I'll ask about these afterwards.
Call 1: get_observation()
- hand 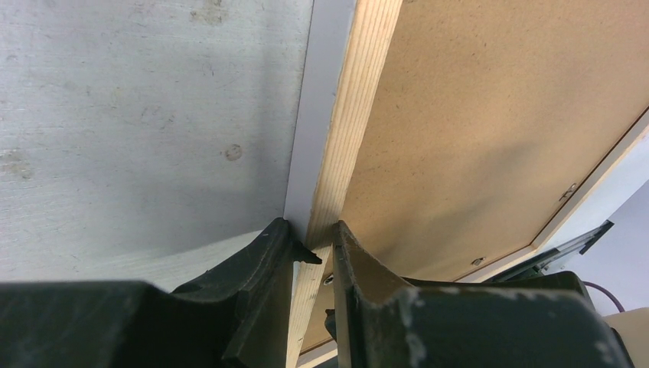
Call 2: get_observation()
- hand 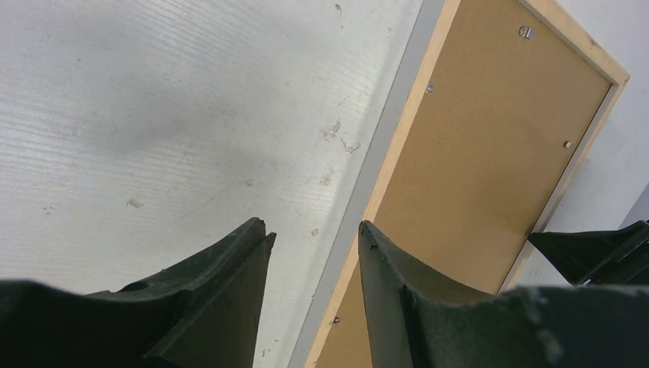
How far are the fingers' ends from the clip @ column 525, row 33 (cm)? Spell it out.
Twenty-eight centimetres.

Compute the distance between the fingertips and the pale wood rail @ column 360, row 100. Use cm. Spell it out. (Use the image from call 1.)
Seven centimetres.

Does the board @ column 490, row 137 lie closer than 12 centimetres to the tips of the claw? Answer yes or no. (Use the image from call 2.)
No.

